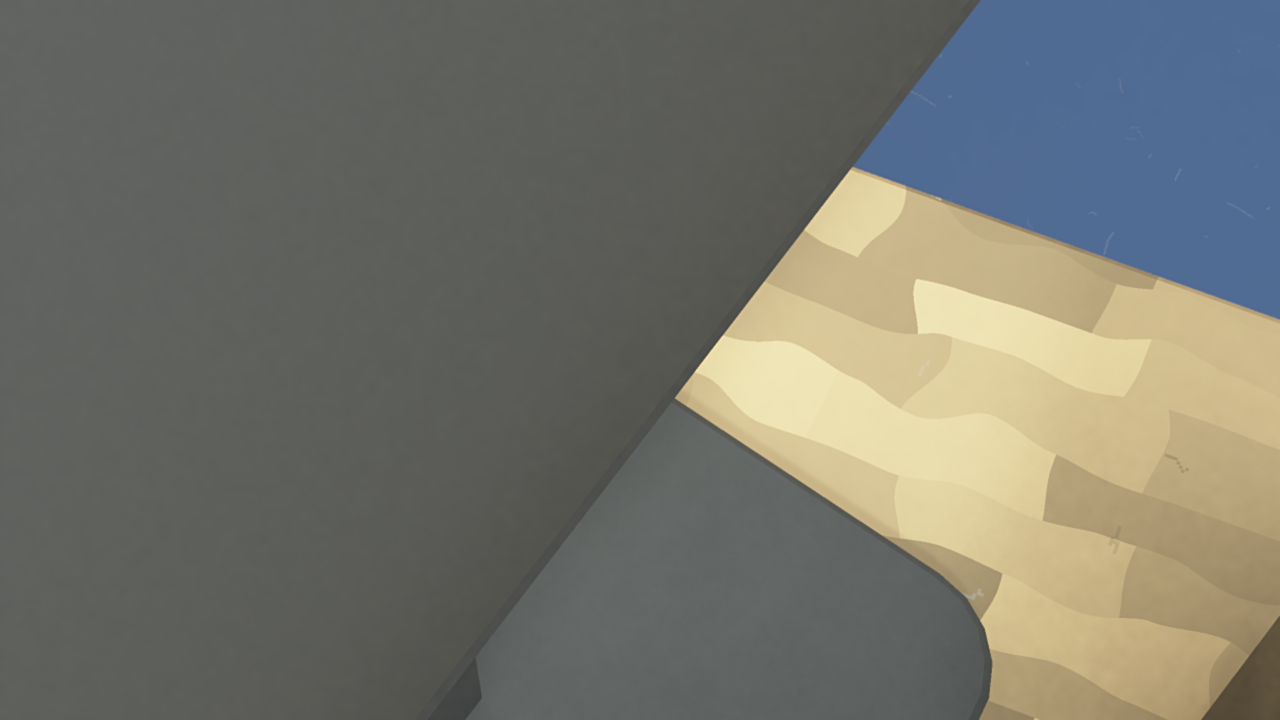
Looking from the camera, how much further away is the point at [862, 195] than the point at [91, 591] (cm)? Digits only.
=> 32.6
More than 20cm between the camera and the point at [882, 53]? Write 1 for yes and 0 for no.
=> 1
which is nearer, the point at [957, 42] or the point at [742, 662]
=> point at [742, 662]
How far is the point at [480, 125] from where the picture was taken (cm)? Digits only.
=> 33.4
